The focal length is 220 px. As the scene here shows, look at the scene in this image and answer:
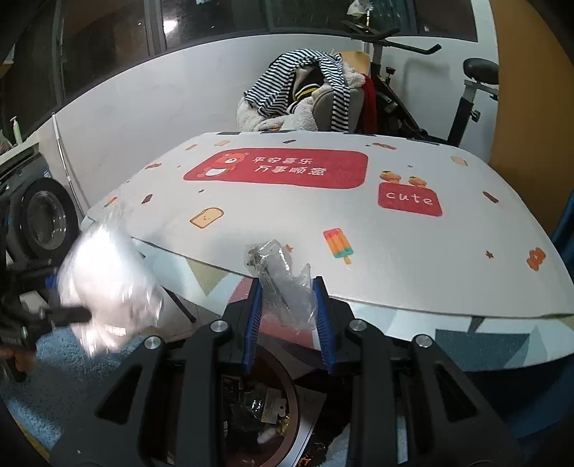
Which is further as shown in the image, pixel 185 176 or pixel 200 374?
pixel 185 176

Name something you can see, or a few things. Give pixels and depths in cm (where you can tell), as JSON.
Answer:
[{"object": "red bear panel", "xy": [276, 169], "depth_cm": 40.2}, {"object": "small crinkled clear wrapper", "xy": [283, 284]}]

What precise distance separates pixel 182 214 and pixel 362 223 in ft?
0.85

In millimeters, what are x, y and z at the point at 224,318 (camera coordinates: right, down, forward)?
(-26, 37, 85)

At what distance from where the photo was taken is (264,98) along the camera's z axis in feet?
3.02

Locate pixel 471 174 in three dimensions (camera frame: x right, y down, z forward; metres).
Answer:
(0.381, -0.116, 0.327)

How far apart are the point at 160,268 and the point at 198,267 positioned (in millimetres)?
58

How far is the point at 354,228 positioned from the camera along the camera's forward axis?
9.50 inches

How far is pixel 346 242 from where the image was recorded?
226 millimetres

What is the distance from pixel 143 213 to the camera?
1.134ft

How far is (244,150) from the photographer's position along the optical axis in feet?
1.71

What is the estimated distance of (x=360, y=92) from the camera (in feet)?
2.55

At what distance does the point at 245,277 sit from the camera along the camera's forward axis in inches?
8.27

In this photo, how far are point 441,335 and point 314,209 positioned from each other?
0.676 feet

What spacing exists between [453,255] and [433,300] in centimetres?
6.8

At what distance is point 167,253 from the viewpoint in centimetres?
25.2

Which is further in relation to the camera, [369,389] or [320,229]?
[320,229]

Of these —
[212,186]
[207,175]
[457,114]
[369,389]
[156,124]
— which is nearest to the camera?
[369,389]
